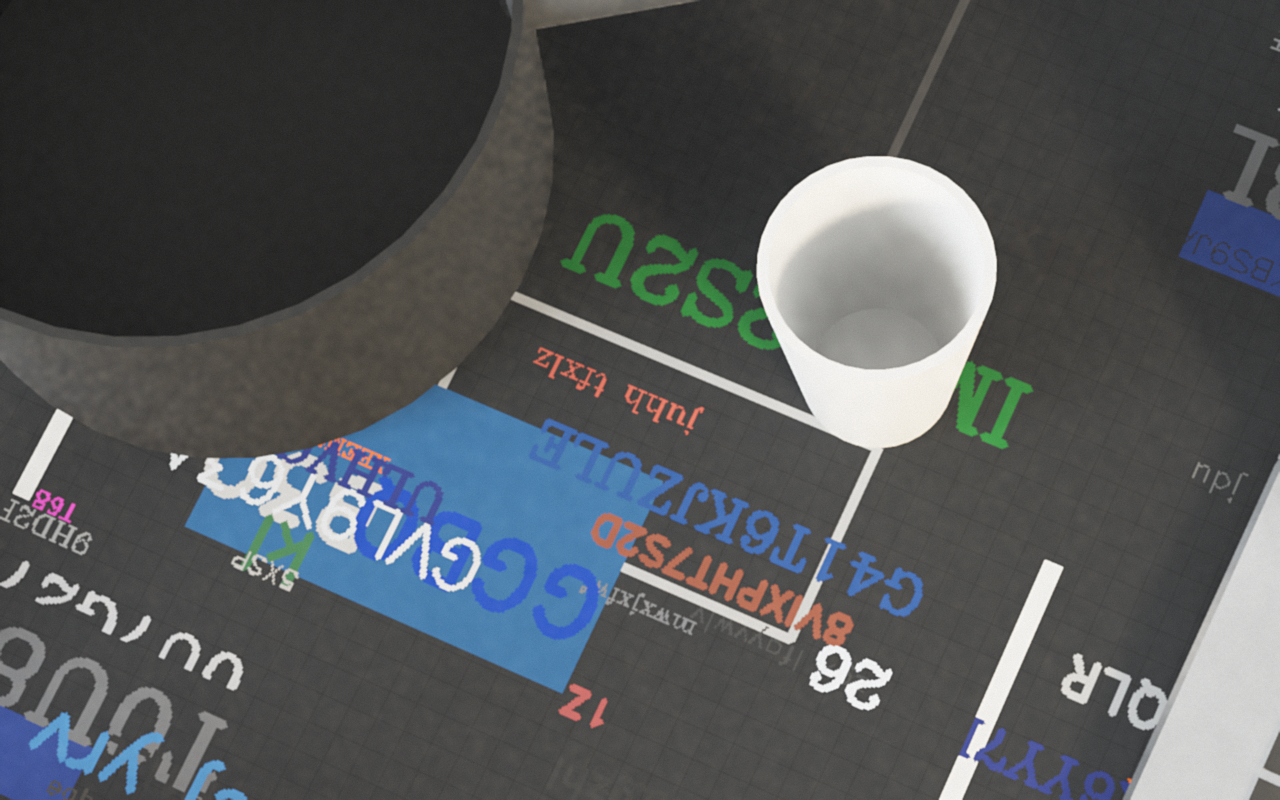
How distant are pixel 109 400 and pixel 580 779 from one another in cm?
17.5

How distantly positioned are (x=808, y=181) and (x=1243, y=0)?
0.619ft

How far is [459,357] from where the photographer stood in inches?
39.08

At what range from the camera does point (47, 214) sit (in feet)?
3.340

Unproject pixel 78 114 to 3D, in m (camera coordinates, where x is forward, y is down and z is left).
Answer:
(1.027, -0.089, 0.176)

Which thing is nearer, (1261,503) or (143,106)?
(1261,503)

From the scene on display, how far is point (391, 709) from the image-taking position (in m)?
0.966

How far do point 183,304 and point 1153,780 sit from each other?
325 mm

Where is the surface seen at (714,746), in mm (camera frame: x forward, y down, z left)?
(956, 101, -22)

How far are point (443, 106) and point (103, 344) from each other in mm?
176

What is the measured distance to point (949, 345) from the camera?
2.914ft

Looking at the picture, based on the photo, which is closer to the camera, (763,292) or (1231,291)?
(763,292)

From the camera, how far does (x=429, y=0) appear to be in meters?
1.031

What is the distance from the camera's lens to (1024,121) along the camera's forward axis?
1.008 metres

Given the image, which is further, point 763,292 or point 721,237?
point 721,237

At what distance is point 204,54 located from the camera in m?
1.031

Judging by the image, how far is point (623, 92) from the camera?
1021 mm
